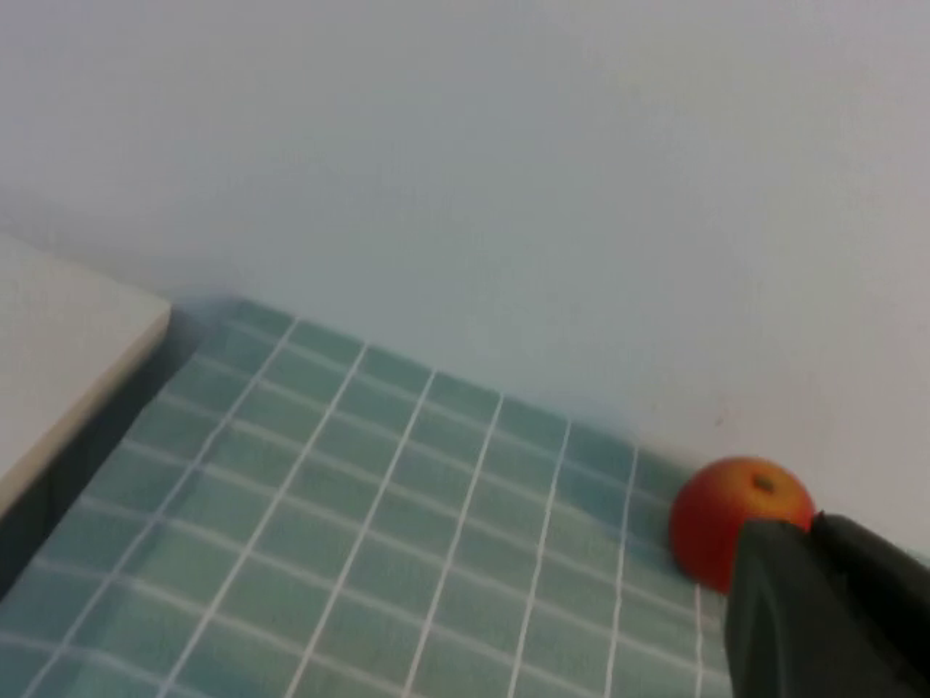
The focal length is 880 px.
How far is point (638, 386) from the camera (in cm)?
59.1
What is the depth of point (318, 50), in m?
0.502
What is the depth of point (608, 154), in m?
0.506
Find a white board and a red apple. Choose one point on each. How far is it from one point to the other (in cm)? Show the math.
White board: pixel (60, 341), depth ≈ 52.4 cm
Red apple: pixel (722, 511), depth ≈ 49.9 cm
Offset in the image plane ≈ 39.5 cm
Depth offset = 52.4 − 49.9 = 2.5 cm
Straight-line distance = √(offset in the image plane² + depth offset²) = √(39.5² + 2.5²) = 39.6 cm
